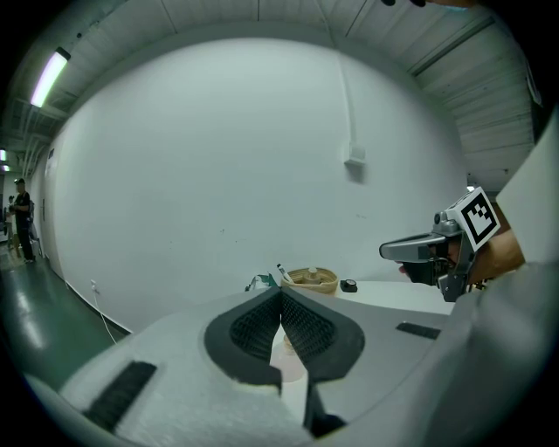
In camera coordinates, the surface at (316, 211) has a depth of 52.5 cm.
Looking through the camera, the surface at (394, 156) is about 54.5 cm away.
Along the camera's viewing axis, the surface at (165, 243) is 47.4 cm out.
The distance from the camera to the surface at (276, 106) is 46.4 cm.
